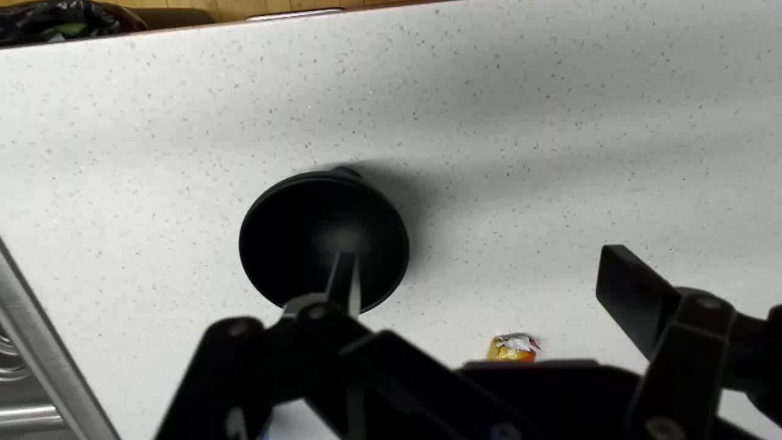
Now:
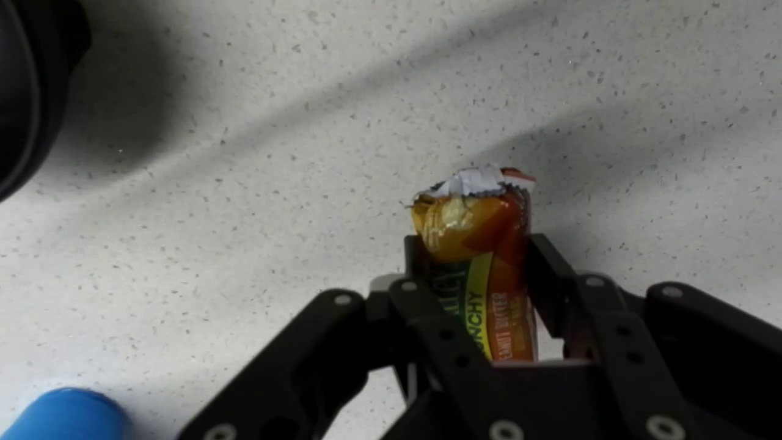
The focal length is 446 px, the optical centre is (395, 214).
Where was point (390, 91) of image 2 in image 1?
[498, 288]
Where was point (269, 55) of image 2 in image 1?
[452, 260]
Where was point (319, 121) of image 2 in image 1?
[460, 291]
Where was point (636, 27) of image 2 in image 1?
hidden
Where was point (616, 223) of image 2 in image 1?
hidden
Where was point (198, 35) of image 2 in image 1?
[426, 245]
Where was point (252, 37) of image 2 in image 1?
[449, 252]
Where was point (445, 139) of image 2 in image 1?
[514, 313]
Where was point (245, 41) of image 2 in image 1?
[445, 253]
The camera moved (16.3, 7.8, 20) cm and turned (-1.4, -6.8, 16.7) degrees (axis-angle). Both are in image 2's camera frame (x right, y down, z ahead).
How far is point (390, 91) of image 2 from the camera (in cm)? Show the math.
Match in image 1: (498, 288)
Lens distortion: small
Without the rotation = (498, 288) rotated by (1.4, 6.8, -16.7) degrees = (571, 238)
Disparity in x = 571 − 390 = 181 px
Pixels from centre = 571 − 395 = 176 px
Depth = (focal length × move right − pixels from centre × move ahead) ÷ disparity = (446 × 16.3 − 176 × 20) ÷ 181 = (7269.8 − 3520) ÷ 181 = 3749.8 ÷ 181 = 20.7 cm
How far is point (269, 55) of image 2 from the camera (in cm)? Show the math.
Match in image 1: (452, 260)
Lens distortion: small
Without the rotation = (452, 260) rotated by (1.4, 6.8, -16.7) degrees = (516, 224)
Disparity in x = 516 − 269 = 247 px
Pixels from centre = 516 − 395 = 121 px
Depth = (focal length × move right − pixels from centre × move ahead) ÷ disparity = (446 × 16.3 − 121 × 20) ÷ 247 = (7269.8 − 2420) ÷ 247 = 4849.8 ÷ 247 = 19.6 cm
